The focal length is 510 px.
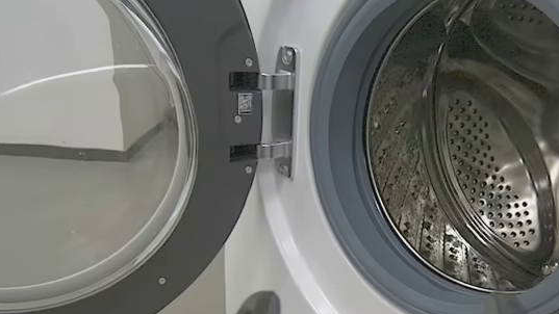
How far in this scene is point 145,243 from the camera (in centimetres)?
54.9

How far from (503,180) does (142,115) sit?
1.869 ft

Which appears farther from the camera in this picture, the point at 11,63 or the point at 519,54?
the point at 519,54

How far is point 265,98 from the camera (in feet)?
1.94

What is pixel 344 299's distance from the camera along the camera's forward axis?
0.59 m

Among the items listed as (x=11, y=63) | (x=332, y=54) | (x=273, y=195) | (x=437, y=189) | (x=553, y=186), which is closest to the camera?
(x=11, y=63)

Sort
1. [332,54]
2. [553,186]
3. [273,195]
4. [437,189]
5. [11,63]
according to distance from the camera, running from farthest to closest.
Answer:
[437,189] > [553,186] > [273,195] > [332,54] > [11,63]

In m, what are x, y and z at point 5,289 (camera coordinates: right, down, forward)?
(-0.253, 0.124, 0.496)

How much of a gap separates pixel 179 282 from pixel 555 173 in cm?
56.4

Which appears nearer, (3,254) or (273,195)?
(3,254)

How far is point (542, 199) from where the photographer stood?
75.4cm

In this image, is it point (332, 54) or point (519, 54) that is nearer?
point (332, 54)

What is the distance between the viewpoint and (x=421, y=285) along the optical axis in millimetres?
524

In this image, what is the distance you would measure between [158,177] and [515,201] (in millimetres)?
559

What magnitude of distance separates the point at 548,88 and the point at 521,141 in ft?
0.29

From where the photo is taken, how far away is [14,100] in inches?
18.04

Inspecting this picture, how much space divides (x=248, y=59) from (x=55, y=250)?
0.866 feet

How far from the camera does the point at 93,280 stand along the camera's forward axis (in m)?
0.53

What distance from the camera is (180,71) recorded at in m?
0.53

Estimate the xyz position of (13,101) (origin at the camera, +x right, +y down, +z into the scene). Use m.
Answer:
(-0.210, -0.040, 0.458)

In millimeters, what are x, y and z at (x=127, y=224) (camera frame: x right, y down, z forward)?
(-151, 69, 534)

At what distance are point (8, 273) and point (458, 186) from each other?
672 mm

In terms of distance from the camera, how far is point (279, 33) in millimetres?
600
